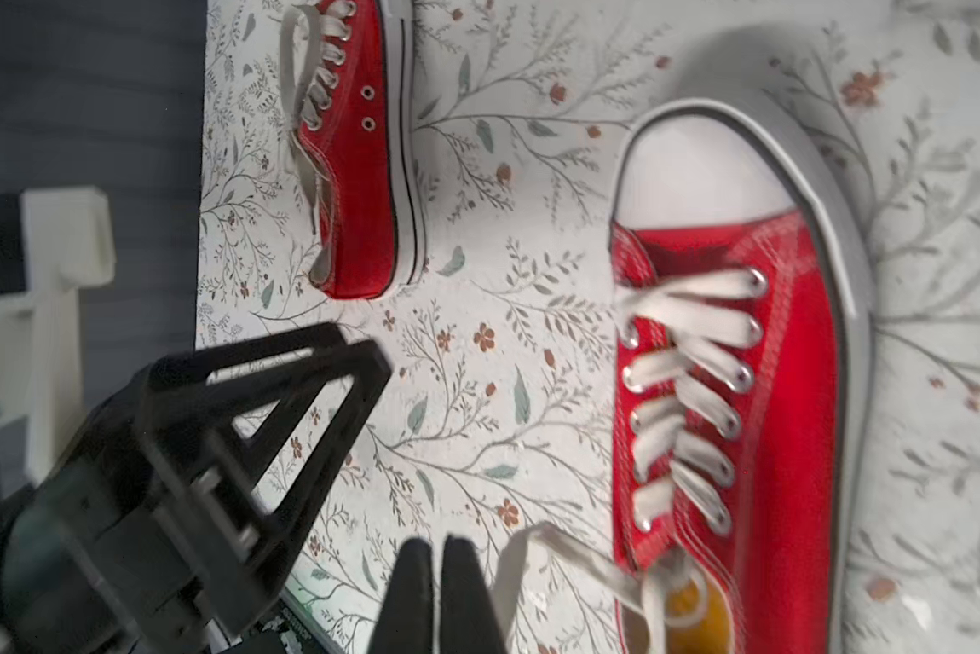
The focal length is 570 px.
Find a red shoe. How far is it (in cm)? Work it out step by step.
Position in the image: (346, 104)
Edge pixels: (284, 109), (409, 103)
Apparent size = √((409 − 284)² + (109 − 103)²) = 125 px
Real size ≈ 8.2 cm
Depth = focal length × real size ÷ apparent size = 570 × 8.2 ÷ 125 = 37.4 cm
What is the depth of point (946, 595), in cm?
19.7
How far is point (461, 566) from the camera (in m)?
0.079
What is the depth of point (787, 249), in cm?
19.7
